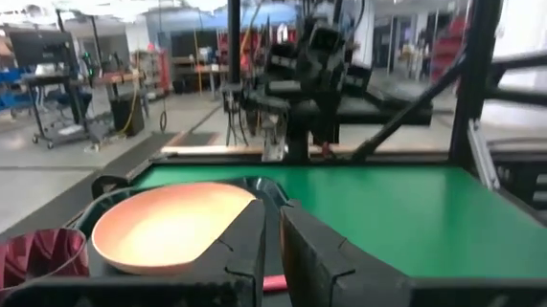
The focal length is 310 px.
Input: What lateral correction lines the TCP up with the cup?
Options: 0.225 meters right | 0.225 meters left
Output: 0.225 meters left
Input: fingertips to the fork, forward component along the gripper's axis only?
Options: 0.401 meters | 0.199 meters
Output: 0.199 meters
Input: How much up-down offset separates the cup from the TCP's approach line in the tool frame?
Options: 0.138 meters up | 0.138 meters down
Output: 0.138 meters down
